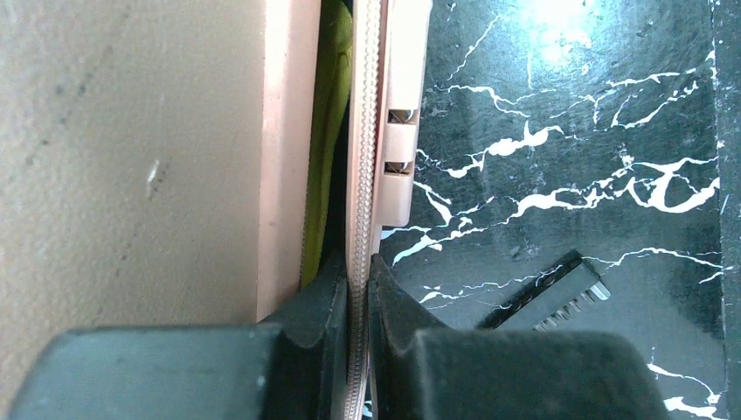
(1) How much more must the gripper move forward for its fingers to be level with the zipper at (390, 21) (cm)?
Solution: Roughly 3.2 cm ahead of the tips.
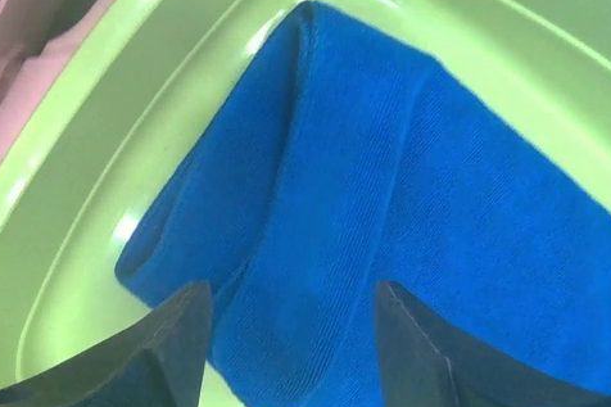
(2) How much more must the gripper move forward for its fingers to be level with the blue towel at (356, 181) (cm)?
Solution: Roughly 6.6 cm ahead of the tips.
